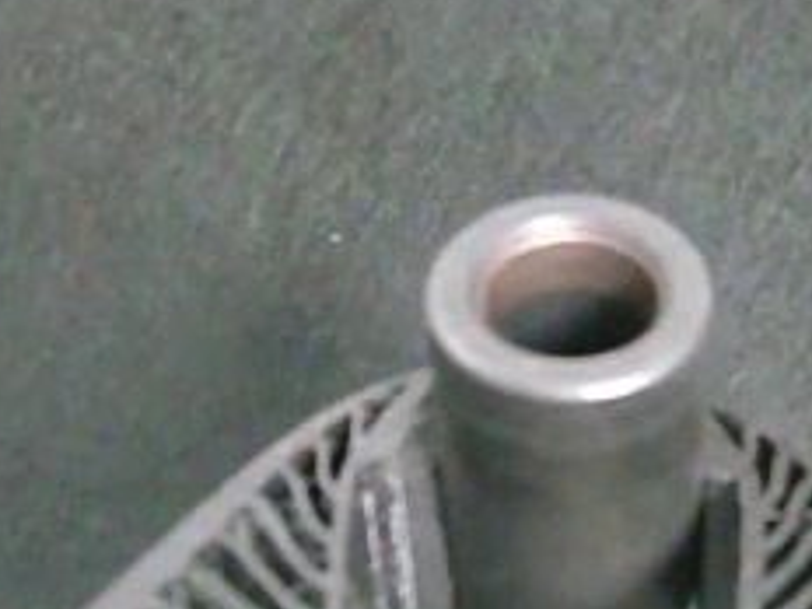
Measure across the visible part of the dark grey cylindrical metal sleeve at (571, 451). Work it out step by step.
Actual size ≈ 1.9 cm
Edge pixels: (435, 451), (701, 451)
Size in the image = 701 - 435 = 266 px
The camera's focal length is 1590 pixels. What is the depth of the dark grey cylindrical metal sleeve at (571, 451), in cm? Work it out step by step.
Distance = focal length * actual size / size in the image = 1590 * 1.9 / 266 = 11.4 cm
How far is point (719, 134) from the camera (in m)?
0.18
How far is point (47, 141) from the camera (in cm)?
19.9
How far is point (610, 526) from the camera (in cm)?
11.2
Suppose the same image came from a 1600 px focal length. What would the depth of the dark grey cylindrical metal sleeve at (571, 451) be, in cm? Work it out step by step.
Distance = focal length * actual size / size in the image = 1600 * 1.9 / 266 = 11.4 cm
